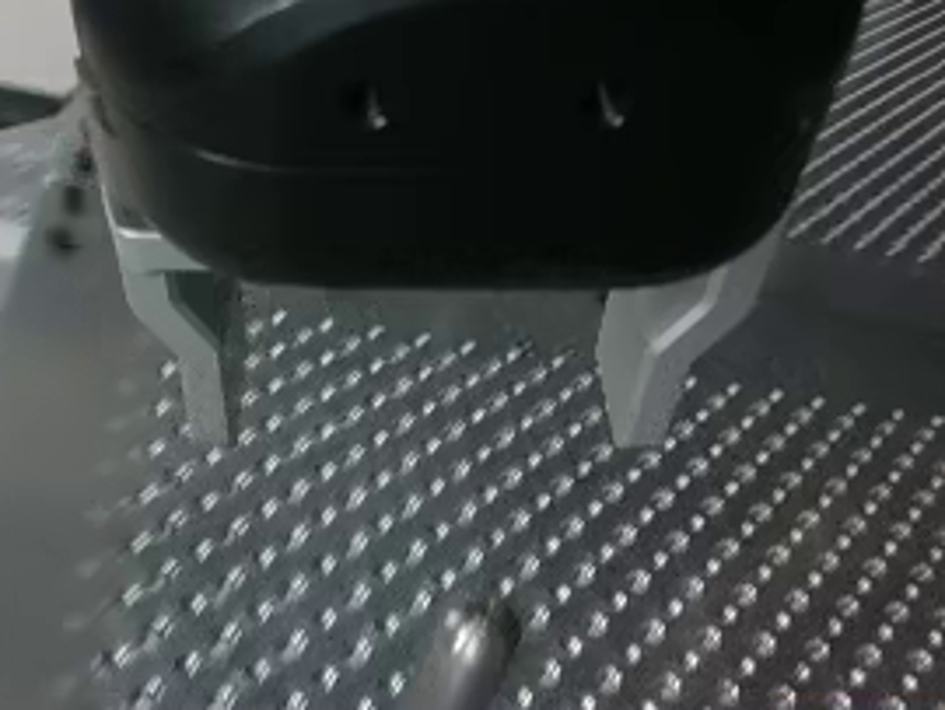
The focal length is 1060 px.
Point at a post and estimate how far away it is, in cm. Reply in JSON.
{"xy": [456, 666], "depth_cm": 14.1}
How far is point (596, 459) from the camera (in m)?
0.408
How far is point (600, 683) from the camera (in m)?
0.332
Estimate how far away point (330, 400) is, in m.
0.399
